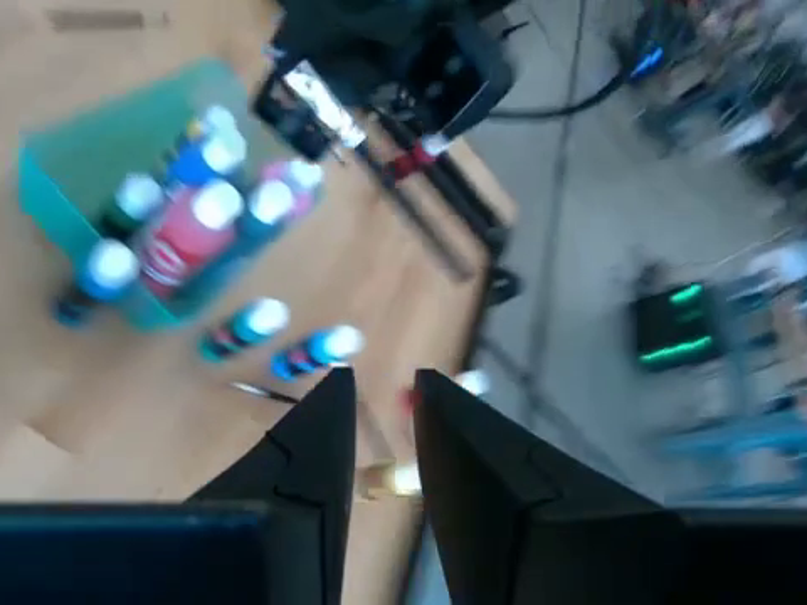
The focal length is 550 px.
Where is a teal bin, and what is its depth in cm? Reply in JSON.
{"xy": [81, 153], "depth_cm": 47.3}
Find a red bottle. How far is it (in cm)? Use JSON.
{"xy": [190, 234], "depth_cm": 38.5}
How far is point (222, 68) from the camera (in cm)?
57.5
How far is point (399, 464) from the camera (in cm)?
52.4
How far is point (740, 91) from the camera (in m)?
4.87
